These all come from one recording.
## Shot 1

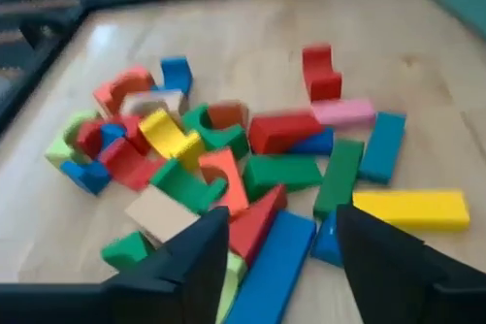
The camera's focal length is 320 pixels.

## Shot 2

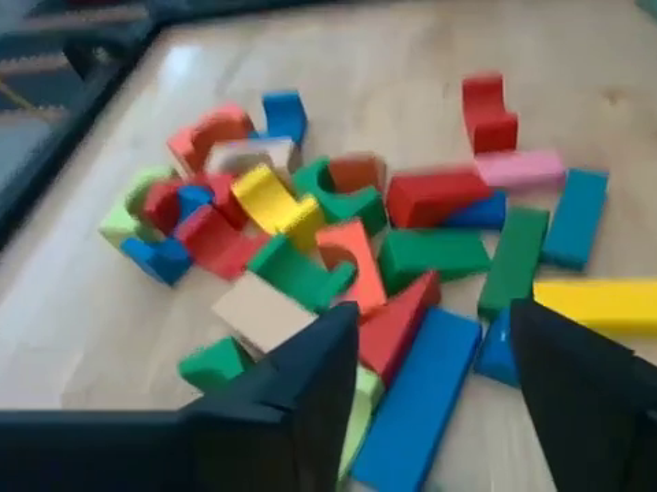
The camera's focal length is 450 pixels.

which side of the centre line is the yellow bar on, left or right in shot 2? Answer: right
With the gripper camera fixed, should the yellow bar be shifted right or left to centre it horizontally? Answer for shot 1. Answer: left
